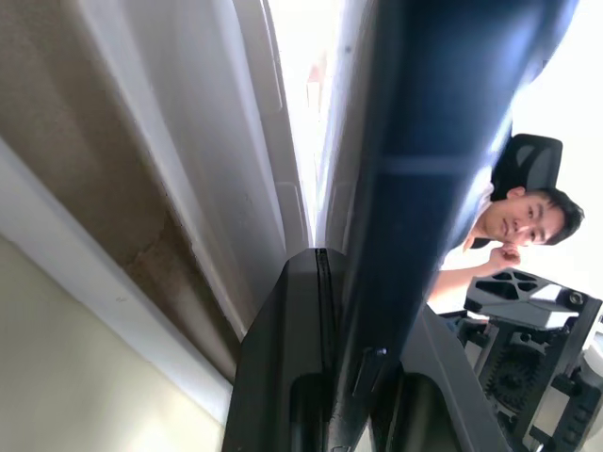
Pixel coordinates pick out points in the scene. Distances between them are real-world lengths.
Kindly provide the distance between the point at (550,408) and the point at (469,330). Roughly is fine. Tell me briefly.
Roughly 40 mm in a straight line.
Estimate how far from the lens the point at (282,274) is. Roughly is fine. Answer in a sentence.
The point at (282,274) sits about 74 mm away.
Of the two, the point at (550,408) and the point at (323,309), which one is farther back? Answer in a sentence.
I think the point at (550,408).
Could you check if the point at (593,428) is closer to the camera than 71 mm?
no
What is the depth value of the point at (469,330)? Roughly is fine. Tell me briefly.
155 mm, roughly.
Is the point at (202,375) less than 36 mm from the camera?
no
How far does the camera sit from the point at (92,317)? Roughly is fine. Tell me briefly.
About 72 mm.
